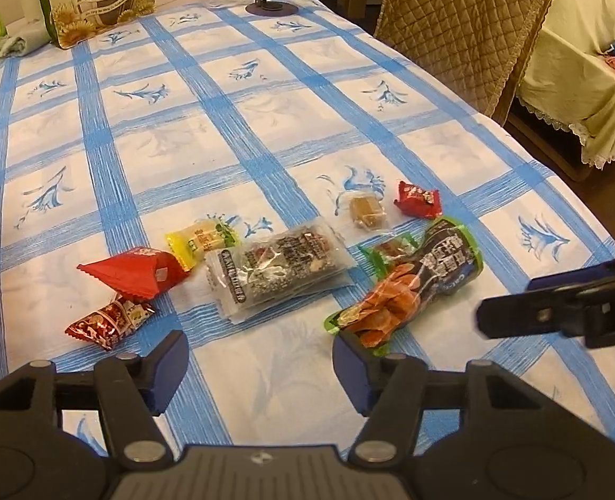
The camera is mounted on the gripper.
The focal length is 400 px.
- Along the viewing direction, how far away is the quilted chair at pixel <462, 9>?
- 71.3cm
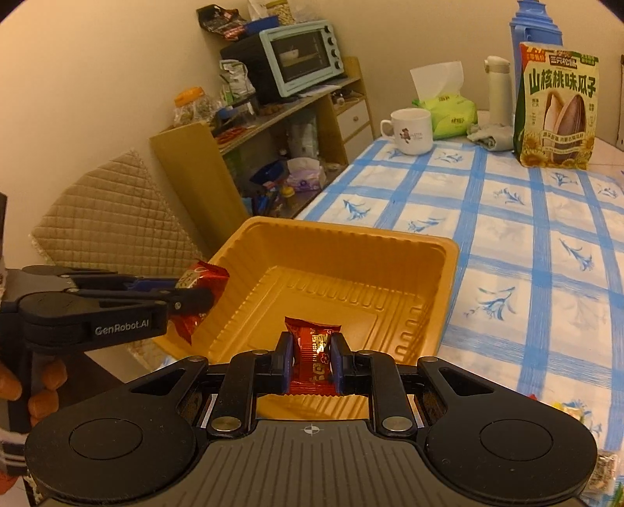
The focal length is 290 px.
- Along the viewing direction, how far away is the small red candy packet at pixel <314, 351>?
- 12.8cm
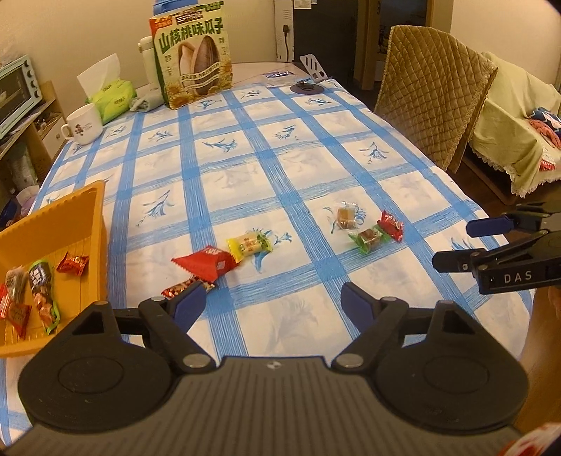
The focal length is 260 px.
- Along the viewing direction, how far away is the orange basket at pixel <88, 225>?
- 29.5cm
